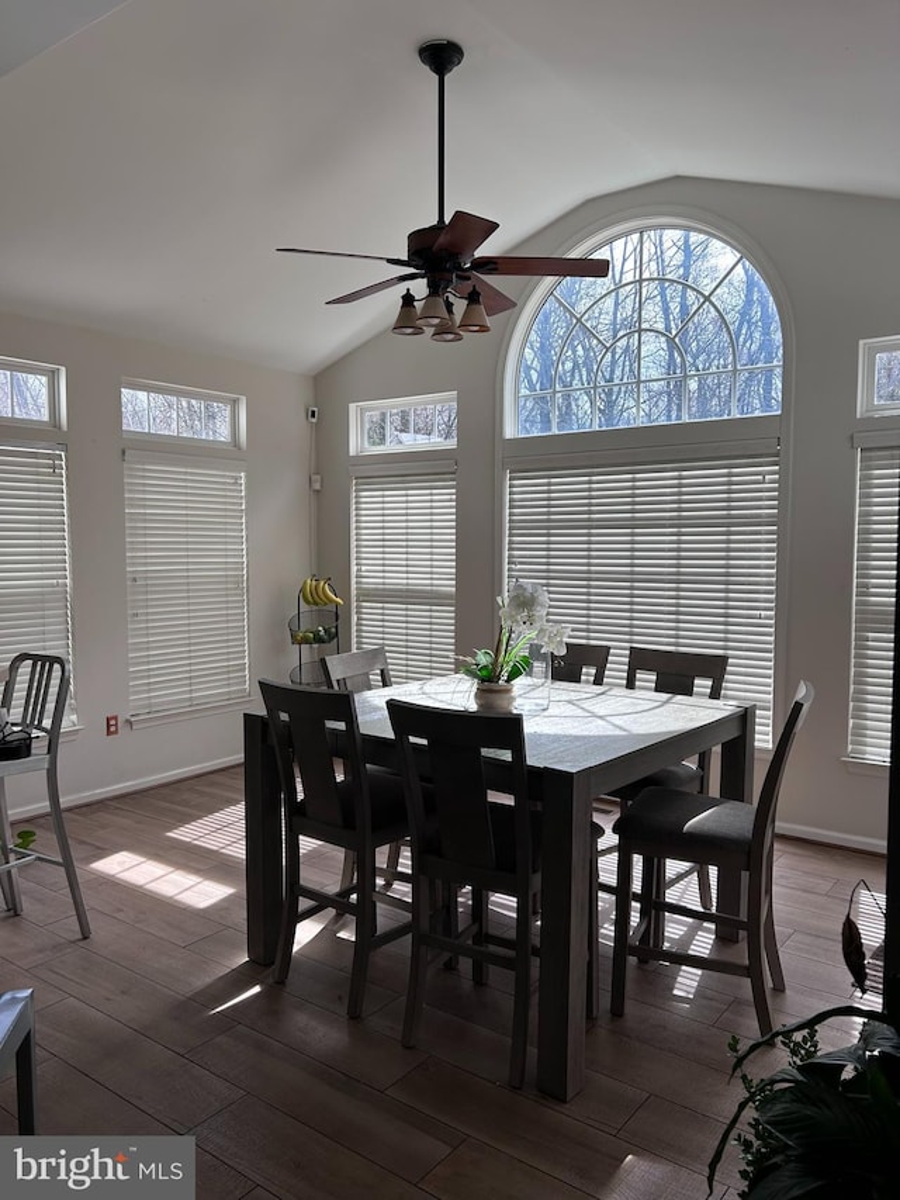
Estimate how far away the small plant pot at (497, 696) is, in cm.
325.4
